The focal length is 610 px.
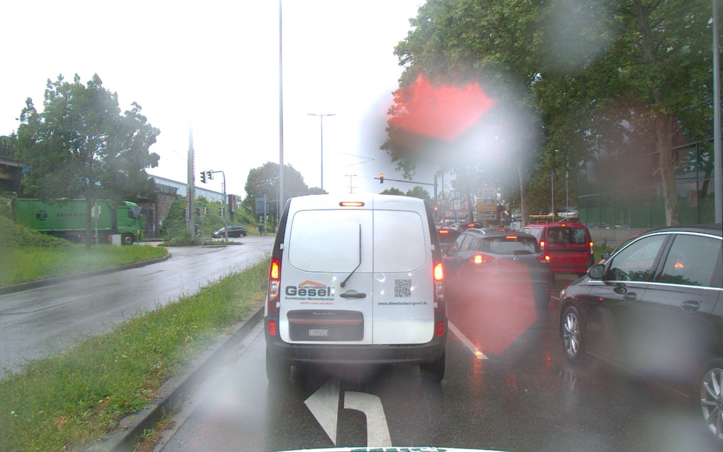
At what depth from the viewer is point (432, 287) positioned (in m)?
5.51

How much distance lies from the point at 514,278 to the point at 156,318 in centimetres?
634

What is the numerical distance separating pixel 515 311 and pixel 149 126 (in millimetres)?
27139

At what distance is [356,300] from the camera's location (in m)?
5.47

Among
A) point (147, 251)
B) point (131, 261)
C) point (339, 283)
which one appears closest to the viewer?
point (339, 283)

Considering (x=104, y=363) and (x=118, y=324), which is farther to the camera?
(x=118, y=324)

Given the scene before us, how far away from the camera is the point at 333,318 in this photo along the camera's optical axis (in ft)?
17.9

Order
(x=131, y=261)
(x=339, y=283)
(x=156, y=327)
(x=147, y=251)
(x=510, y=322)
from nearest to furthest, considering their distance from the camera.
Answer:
(x=339, y=283) → (x=156, y=327) → (x=510, y=322) → (x=131, y=261) → (x=147, y=251)

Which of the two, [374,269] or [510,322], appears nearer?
[374,269]

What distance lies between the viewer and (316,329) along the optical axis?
5483mm

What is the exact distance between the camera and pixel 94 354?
629 centimetres

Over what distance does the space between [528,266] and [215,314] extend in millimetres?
6070

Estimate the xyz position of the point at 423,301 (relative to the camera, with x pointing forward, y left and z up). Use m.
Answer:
(5.48, -0.51, -0.68)

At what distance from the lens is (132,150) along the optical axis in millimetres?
35586

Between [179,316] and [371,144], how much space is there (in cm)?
499

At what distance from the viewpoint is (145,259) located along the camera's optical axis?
28867mm

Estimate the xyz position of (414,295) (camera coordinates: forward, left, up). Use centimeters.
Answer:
(545, -42, -63)

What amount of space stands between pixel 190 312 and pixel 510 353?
5925 mm

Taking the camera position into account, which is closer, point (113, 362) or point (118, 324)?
point (113, 362)

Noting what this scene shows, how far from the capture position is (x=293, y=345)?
542 cm

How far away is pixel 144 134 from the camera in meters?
32.7

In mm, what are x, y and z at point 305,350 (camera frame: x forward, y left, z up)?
(5438, 549, -1091)

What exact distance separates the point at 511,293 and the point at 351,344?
265 inches
